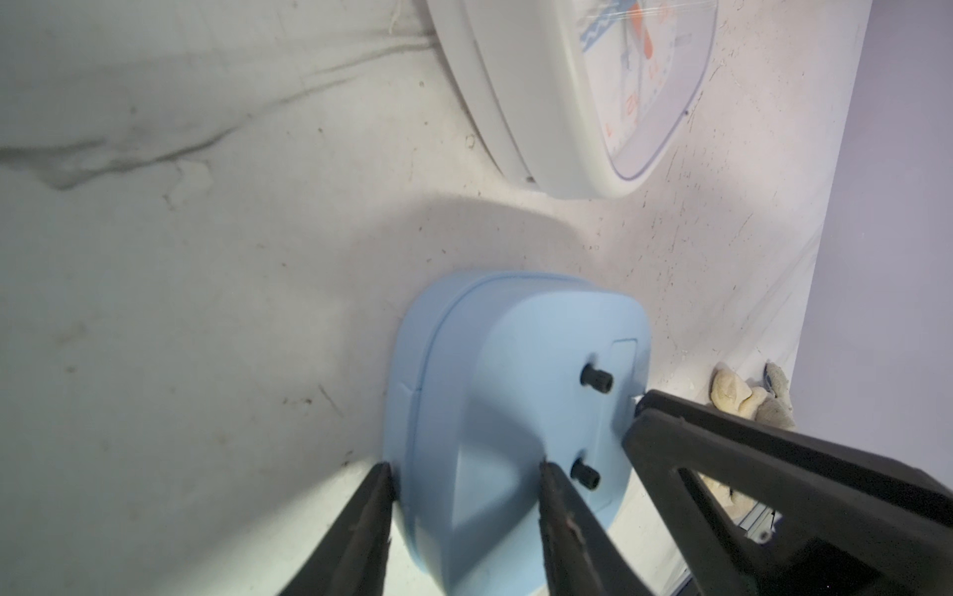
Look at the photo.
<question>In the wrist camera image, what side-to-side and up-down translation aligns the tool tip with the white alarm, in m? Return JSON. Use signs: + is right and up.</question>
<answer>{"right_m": 0.03, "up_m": 0.09}</answer>
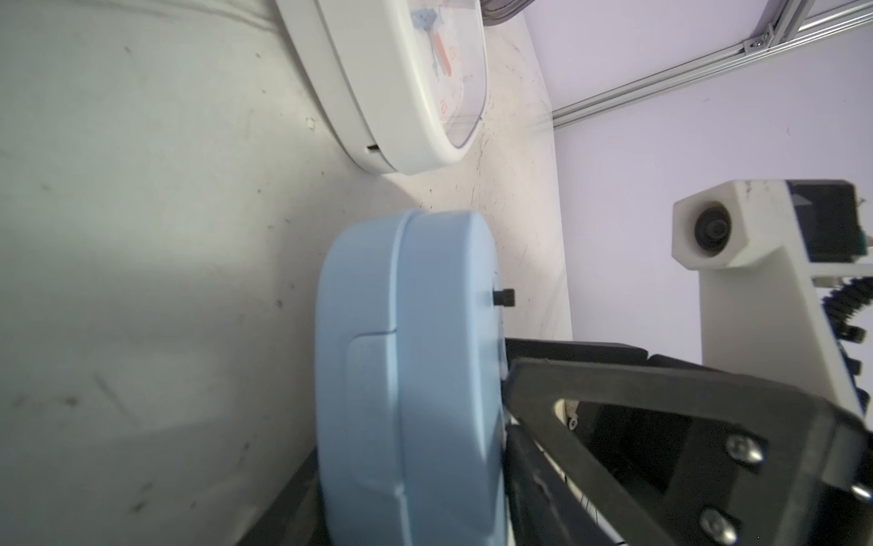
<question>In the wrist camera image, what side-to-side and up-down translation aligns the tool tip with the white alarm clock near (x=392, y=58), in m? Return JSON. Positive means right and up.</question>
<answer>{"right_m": -0.01, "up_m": 0.10}</answer>
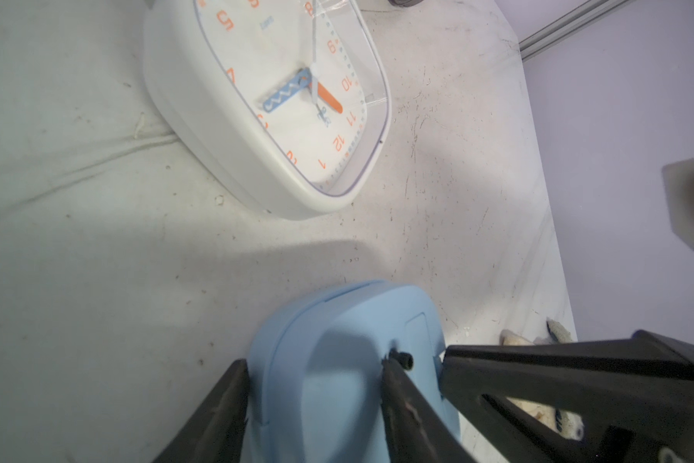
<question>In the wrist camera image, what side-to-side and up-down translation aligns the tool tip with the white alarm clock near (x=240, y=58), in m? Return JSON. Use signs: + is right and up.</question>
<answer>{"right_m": -0.03, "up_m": 0.10}</answer>
